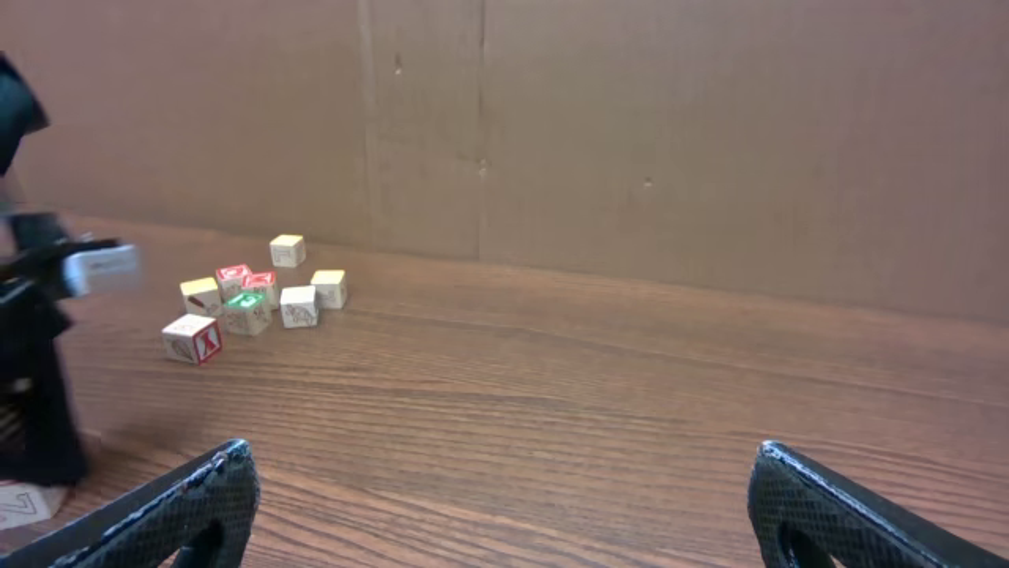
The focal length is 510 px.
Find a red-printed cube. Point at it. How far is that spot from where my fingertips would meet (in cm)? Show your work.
Where the fingertips would meet: at (498, 469), depth ≈ 9.5 cm
Red-printed cube: at (191, 338), depth ≈ 42.3 cm
Forward = object depth - fingertip depth = 42.3 - 9.5 = 32.8 cm
Right of the fingertips ≈ -25.6 cm
Down from the fingertips ≈ 1.2 cm
Straight-line distance = sqrt(forward^2 + right^2 + down^2) = sqrt(32.8^2 + (-25.6)^2 + 1.2^2) = 41.6 cm
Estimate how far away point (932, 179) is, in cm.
50.1
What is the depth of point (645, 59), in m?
0.520
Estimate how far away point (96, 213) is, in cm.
79.1
